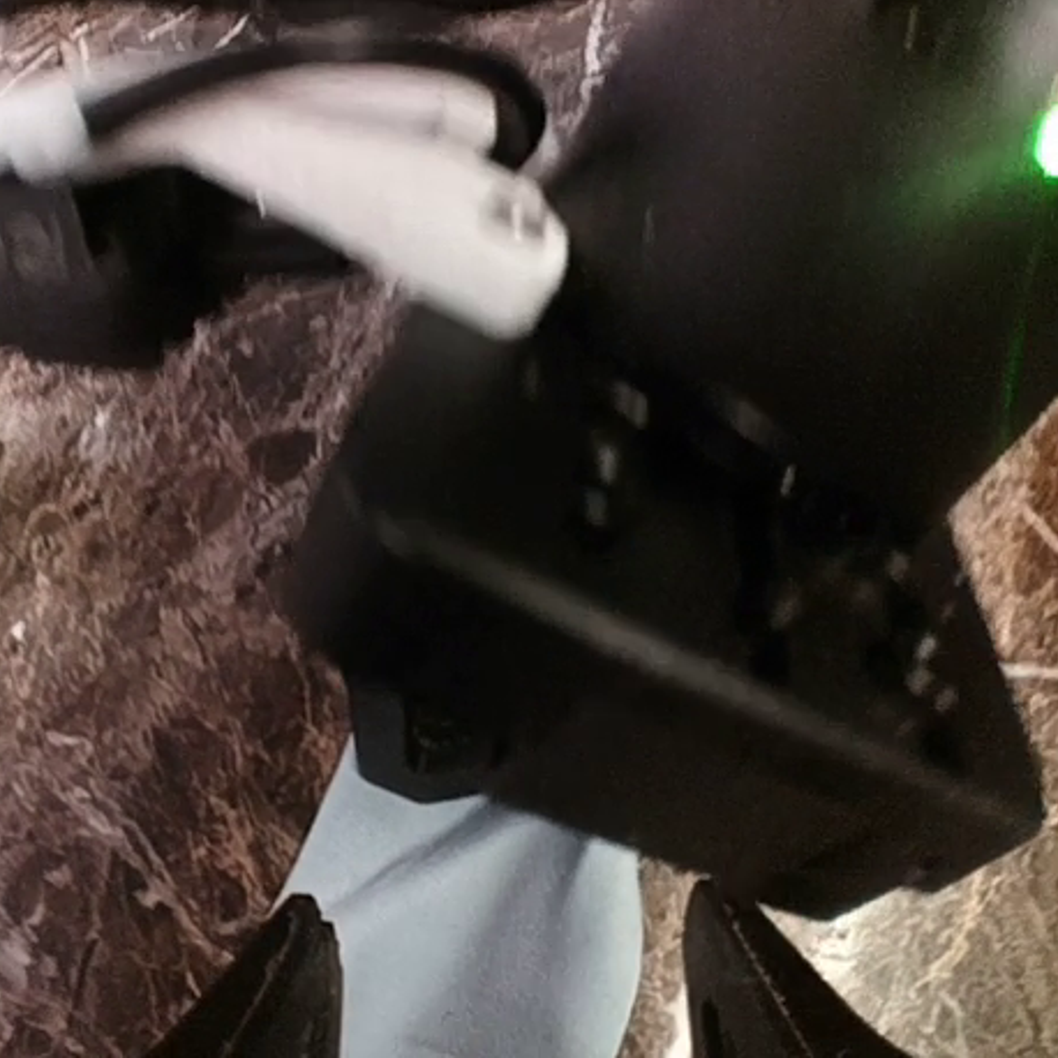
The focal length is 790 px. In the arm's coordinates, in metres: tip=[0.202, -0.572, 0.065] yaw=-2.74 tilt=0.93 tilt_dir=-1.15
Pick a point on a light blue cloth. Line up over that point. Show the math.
Light blue cloth: pixel (486, 920)
Spot straight below the gripper: (520, 923)
Offset right in the picture: about -0.006 m
Offset up in the picture: about 0.001 m
Picture right, in the arm's axes = (cos(yaw), sin(yaw)) = (cos(-2.74), sin(-2.74)) = (-0.920, -0.391)
Picture up, in the arm's axes = (-sin(yaw), cos(yaw)) = (0.391, -0.920)
Move = offset right * picture right + offset up * picture up = -0.006 * (-0.920, -0.391) + 0.001 * (0.391, -0.920) = (0.006, 0.001) m
Target = tip + move = (0.202, -0.572) + (0.006, 0.001) = (0.208, -0.571) m
Distance to move = sqrt(0.006^2 + 0.001^2) = 0.006 m
Lined up before moving (within 0.02 m)? 0.006 < 0.02, so yes
